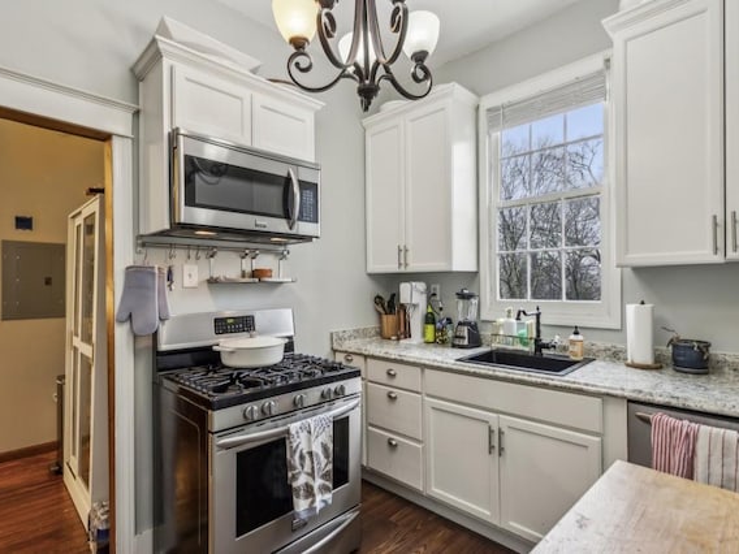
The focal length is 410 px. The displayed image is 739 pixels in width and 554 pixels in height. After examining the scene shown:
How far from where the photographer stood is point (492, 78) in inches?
111

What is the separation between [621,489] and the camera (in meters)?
1.04

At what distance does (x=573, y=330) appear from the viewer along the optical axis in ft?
7.95

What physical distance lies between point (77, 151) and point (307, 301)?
2.57m

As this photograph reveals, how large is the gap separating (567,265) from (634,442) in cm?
115

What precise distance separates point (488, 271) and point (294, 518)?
1.87 metres

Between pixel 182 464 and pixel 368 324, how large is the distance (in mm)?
1644

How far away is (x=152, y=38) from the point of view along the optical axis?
196cm

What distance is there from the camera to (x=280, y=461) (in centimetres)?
182

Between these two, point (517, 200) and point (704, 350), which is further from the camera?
point (517, 200)

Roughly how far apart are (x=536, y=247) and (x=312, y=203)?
57.1 inches

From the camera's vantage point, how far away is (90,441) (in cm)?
229

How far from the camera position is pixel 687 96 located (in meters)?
1.77

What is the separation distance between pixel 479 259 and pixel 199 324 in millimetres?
1818

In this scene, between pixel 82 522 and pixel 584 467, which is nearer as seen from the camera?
pixel 584 467

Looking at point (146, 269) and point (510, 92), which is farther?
point (510, 92)

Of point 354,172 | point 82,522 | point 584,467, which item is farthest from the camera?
point 354,172

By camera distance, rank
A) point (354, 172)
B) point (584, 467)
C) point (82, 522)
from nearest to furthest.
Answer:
point (584, 467), point (82, 522), point (354, 172)

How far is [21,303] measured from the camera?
132 inches

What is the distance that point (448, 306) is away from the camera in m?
3.03

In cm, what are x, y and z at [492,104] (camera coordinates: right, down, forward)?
(83, -116, 277)

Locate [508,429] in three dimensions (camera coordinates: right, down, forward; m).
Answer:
(0.68, 0.75, 2.02)

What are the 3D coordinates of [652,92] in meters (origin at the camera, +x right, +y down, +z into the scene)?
(1.29, -0.84, 1.87)
